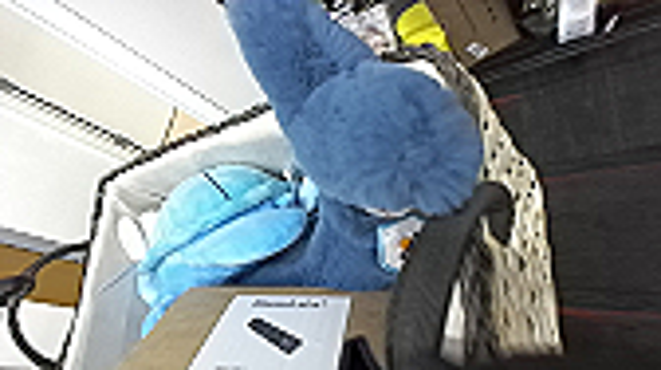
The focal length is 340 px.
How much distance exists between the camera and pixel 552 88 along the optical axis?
0.772 meters

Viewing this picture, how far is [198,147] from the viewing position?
310 millimetres

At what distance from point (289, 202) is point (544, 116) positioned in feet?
2.418

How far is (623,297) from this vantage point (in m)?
0.564

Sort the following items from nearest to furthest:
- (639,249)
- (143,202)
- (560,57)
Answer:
(143,202) < (639,249) < (560,57)

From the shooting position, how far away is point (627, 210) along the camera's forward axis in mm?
603

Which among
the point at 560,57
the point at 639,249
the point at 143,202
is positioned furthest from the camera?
the point at 560,57

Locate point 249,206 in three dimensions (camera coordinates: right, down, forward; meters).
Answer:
(-0.057, 0.015, 0.275)

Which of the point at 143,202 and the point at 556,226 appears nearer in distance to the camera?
the point at 143,202

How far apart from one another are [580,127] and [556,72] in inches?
6.33

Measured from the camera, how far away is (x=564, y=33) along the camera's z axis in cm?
76.4

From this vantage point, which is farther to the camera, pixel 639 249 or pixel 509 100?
pixel 509 100

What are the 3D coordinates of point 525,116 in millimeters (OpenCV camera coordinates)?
(473, -166, 792)

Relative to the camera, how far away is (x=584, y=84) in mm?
729

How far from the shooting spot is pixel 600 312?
0.576m

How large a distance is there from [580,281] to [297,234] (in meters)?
0.610

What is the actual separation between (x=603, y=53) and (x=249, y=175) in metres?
0.842

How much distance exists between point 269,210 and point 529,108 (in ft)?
2.522

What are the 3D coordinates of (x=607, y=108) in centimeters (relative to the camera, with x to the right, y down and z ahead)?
(57.1, -15.9, 68.0)

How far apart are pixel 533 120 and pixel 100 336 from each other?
0.875m

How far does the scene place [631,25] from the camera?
0.708 meters

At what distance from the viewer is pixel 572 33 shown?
2.506 feet
